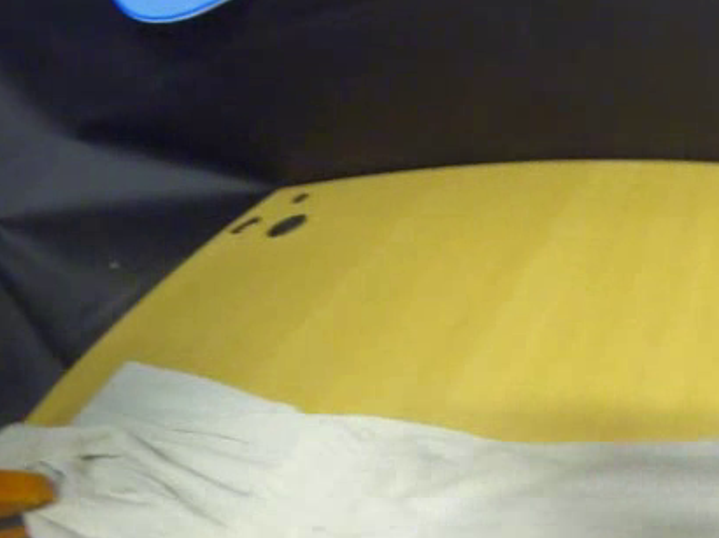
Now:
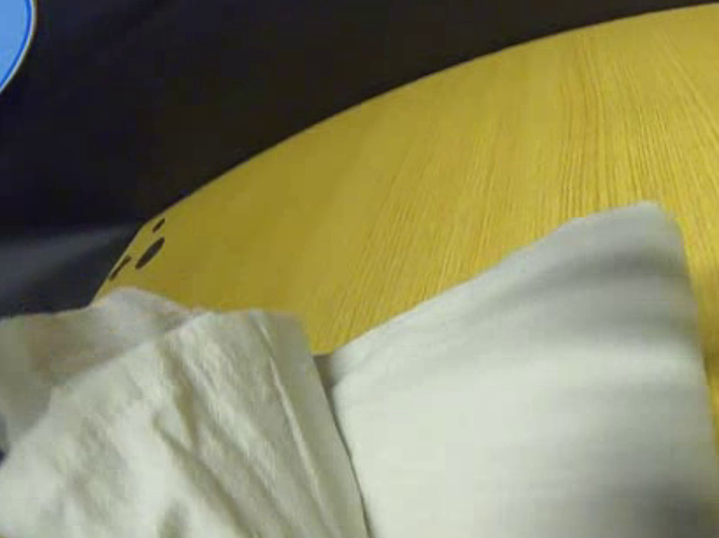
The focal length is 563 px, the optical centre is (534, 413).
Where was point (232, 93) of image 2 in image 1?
[442, 103]
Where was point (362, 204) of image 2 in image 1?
[557, 280]
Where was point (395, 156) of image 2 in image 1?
[598, 240]
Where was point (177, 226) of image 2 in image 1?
[326, 210]
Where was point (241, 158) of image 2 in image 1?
[417, 167]
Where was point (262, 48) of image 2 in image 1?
[494, 71]
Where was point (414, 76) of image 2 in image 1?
[623, 154]
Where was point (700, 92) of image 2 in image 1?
out of view
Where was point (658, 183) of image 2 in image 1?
out of view
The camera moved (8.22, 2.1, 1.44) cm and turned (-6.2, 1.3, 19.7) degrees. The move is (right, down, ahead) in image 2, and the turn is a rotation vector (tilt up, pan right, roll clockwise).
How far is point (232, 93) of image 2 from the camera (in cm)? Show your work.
Match in image 1: (442, 103)
Lens distortion: too large to triangulate
Depth ≈ 41.8 cm
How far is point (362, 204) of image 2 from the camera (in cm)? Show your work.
Match in image 1: (557, 280)
Lens distortion: too large to triangulate
Depth ≈ 34.6 cm
